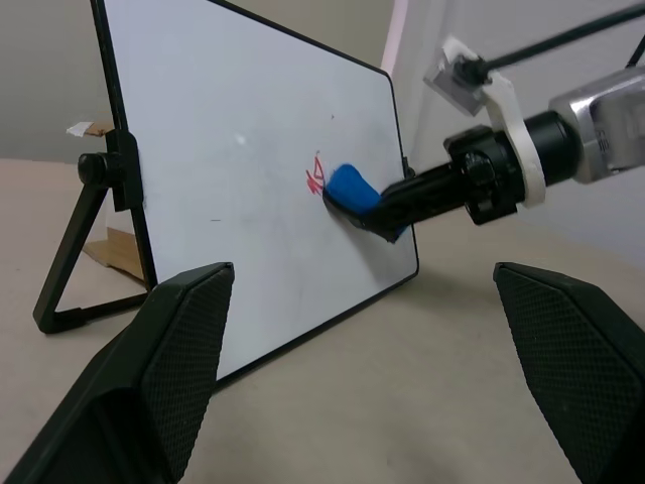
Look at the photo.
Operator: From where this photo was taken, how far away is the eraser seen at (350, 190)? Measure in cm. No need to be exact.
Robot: 27
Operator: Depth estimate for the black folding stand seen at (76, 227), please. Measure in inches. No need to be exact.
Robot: 7
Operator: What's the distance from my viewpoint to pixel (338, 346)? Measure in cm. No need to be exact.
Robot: 25
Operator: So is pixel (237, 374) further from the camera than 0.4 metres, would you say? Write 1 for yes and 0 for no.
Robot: 0
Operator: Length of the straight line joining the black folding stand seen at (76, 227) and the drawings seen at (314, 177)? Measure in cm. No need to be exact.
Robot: 14
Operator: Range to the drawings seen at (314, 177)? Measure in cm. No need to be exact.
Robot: 27
